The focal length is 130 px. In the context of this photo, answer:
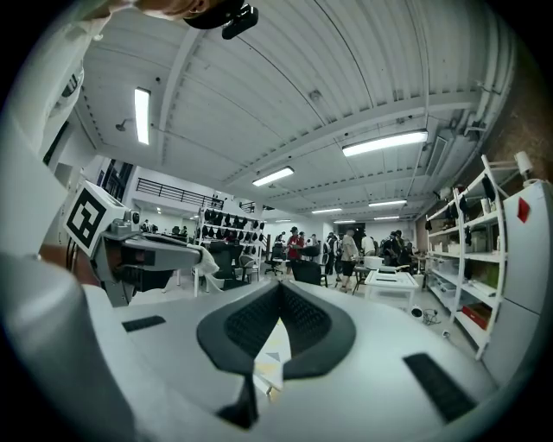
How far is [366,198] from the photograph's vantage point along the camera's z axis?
172.97 inches

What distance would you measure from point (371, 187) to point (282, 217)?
336.4cm

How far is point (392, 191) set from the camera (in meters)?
3.423

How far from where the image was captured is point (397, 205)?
3911 millimetres

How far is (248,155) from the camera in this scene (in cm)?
259.9

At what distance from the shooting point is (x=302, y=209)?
4.946 metres

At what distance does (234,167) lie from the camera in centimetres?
310.1

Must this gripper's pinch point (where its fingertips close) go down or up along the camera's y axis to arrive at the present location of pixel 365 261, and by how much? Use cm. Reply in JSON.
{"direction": "down", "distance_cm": 101.3}

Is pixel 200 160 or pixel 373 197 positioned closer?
pixel 200 160

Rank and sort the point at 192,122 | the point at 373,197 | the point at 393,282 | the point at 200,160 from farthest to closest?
the point at 373,197 → the point at 200,160 → the point at 192,122 → the point at 393,282

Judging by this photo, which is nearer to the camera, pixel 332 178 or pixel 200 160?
pixel 200 160

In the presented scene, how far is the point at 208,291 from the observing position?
88.96 inches

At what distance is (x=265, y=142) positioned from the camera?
219.4 cm

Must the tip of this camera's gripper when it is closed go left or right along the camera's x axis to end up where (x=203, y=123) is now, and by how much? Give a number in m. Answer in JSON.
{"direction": "left", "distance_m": 1.255}

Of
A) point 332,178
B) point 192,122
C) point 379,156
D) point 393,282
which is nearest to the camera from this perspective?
point 393,282

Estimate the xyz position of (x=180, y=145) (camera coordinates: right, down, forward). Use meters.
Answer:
(-2.119, -1.519, 2.115)

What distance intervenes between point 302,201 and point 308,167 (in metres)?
1.975

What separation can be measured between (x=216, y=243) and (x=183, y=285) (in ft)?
4.608

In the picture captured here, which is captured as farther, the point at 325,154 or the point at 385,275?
the point at 325,154

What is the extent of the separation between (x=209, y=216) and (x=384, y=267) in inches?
145.08

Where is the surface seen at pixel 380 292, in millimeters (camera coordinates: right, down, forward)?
(1310, 984, 1332)

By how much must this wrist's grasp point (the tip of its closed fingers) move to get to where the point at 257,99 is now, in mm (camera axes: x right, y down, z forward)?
(-296, -1588, 1226)

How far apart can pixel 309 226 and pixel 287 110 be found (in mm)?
4216

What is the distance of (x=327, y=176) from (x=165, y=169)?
4.724m

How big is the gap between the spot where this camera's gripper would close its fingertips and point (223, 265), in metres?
2.455

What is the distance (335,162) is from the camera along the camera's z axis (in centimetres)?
260.1

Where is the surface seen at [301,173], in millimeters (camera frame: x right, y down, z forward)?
(507, -1145, 3210)
